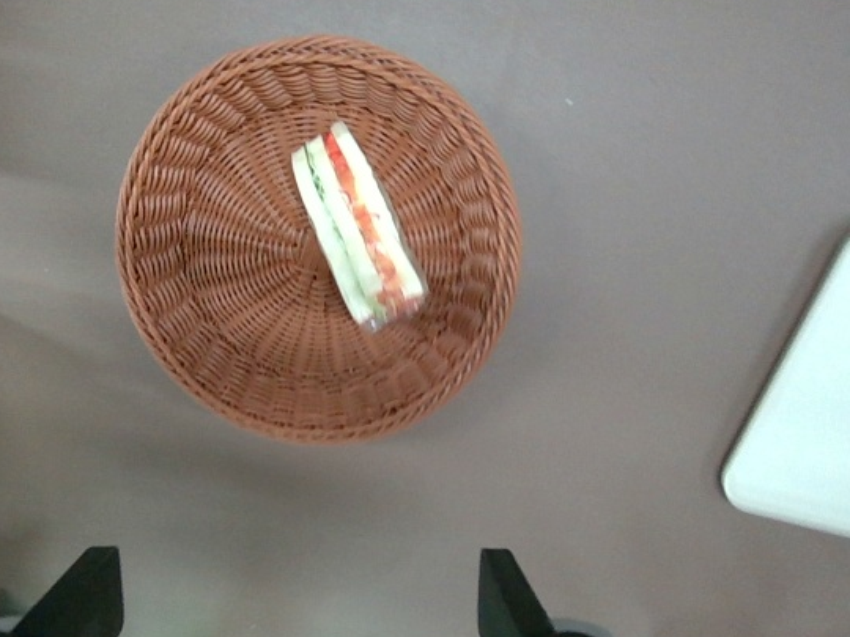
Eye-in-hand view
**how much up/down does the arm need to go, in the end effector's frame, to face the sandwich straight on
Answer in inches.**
up by 4.0

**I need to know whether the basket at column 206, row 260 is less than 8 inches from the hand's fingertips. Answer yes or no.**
No

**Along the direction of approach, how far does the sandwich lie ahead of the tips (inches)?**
9.8

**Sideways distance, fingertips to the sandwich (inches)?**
right by 0.7

